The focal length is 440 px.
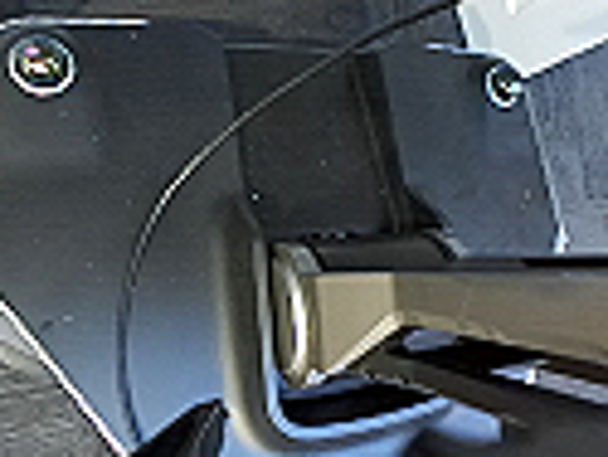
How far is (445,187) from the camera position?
0.535 meters

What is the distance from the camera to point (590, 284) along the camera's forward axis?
0.160m

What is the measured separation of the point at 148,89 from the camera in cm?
42.1

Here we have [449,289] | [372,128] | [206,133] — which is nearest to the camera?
[449,289]

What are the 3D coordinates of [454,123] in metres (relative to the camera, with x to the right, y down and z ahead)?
(0.188, -0.131, 0.564)

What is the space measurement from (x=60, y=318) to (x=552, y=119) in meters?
1.069

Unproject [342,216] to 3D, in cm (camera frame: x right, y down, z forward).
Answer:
(4.3, -1.4, 50.1)

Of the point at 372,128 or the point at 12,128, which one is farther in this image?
the point at 372,128

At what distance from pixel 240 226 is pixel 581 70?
41.15 inches

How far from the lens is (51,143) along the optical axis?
375mm

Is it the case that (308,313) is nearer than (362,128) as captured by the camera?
Yes

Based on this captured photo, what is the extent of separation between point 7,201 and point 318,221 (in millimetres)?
298

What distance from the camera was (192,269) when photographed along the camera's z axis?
399 mm

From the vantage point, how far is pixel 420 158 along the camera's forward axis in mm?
532

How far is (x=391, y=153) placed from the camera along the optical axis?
0.529m

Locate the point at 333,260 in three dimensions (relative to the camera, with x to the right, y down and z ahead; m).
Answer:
(0.024, 0.026, 0.365)

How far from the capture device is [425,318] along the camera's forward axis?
237 mm

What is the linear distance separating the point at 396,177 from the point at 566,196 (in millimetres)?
699

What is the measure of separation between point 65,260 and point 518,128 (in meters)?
0.568

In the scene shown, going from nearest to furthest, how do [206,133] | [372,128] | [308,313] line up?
1. [308,313]
2. [206,133]
3. [372,128]

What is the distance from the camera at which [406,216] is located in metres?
0.511

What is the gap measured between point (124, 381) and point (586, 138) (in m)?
1.128

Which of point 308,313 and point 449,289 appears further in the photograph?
point 308,313
